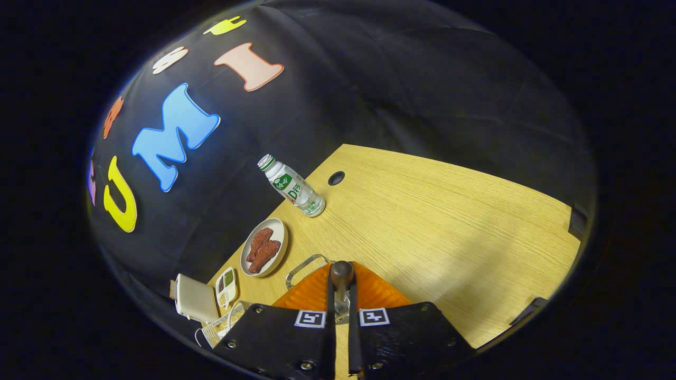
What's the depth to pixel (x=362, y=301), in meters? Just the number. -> 0.08
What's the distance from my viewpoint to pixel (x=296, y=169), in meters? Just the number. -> 0.64
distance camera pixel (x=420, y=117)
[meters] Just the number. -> 0.48
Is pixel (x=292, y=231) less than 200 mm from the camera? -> no
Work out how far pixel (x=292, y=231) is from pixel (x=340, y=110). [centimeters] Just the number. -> 55
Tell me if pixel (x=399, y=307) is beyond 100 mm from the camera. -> no
